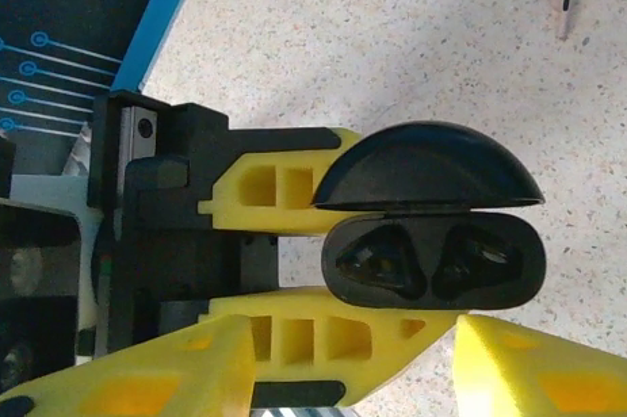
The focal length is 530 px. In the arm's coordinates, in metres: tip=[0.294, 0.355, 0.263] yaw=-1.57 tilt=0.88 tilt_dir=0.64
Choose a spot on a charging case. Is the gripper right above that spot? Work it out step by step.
Charging case: pixel (436, 267)
Going straight down, the gripper lands at: (427, 323)
Gap right in the image ≈ 0.005 m
Gap up in the image ≈ 0.012 m
Image right, in the arm's axes = (cos(yaw), sin(yaw)) = (cos(-1.57), sin(-1.57)) = (0.001, -1.000)
Image up, in the arm's axes = (-sin(yaw), cos(yaw)) = (1.000, 0.001)
Move = gap right × image right + gap up × image up = 0.005 × (0.001, -1.000) + 0.012 × (1.000, 0.001) = (0.012, -0.005) m
New position = tip + move = (0.294, 0.355) + (0.012, -0.005) = (0.306, 0.350) m
Distance to move = √(0.012² + (-0.005)²) = 0.013 m
Lined up (within 0.02 m)? 0.013 < 0.02, so yes
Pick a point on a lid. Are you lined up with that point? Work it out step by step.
Lid: pixel (427, 163)
Going straight down, the gripper lands at: (427, 323)
Gap right in the image ≈ 0.011 m
Gap up in the image ≈ 0.032 m
Image right, in the arm's axes = (cos(yaw), sin(yaw)) = (cos(-1.57), sin(-1.57)) = (0.001, -1.000)
Image up, in the arm's axes = (-sin(yaw), cos(yaw)) = (1.000, 0.001)
Move = gap right × image right + gap up × image up = 0.011 × (0.001, -1.000) + 0.032 × (1.000, 0.001) = (0.032, -0.011) m
New position = tip + move = (0.294, 0.355) + (0.032, -0.011) = (0.326, 0.344) m
Distance to move = √(0.032² + (-0.011)²) = 0.034 m
Lined up (within 0.02 m)? 0.034 ≥ 0.02, so no
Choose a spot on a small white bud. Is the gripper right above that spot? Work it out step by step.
Small white bud: pixel (562, 12)
Going straight down, the gripper lands at: (427, 323)
Gap right in the image ≈ -0.010 m (measured parallel to the ground, though from here the point appears right of the landing spot)
Gap up in the image ≈ 0.159 m
Image right, in the arm's axes = (cos(yaw), sin(yaw)) = (cos(-1.57), sin(-1.57)) = (0.001, -1.000)
Image up, in the arm's axes = (-sin(yaw), cos(yaw)) = (1.000, 0.001)
Move = gap right × image right + gap up × image up = -0.010 × (0.001, -1.000) + 0.159 × (1.000, 0.001) = (0.159, 0.010) m
New position = tip + move = (0.294, 0.355) + (0.159, 0.010) = (0.453, 0.365) m
Distance to move = √(0.159² + 0.010²) = 0.159 m
Lined up (within 0.02 m)? 0.159 ≥ 0.02, so no
